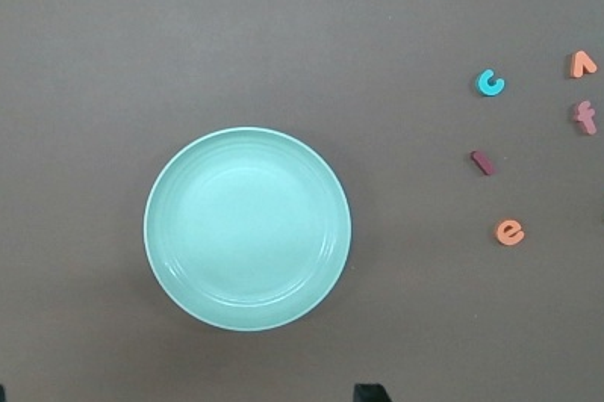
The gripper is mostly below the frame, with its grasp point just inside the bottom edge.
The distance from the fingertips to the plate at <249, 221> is 41.7 cm.
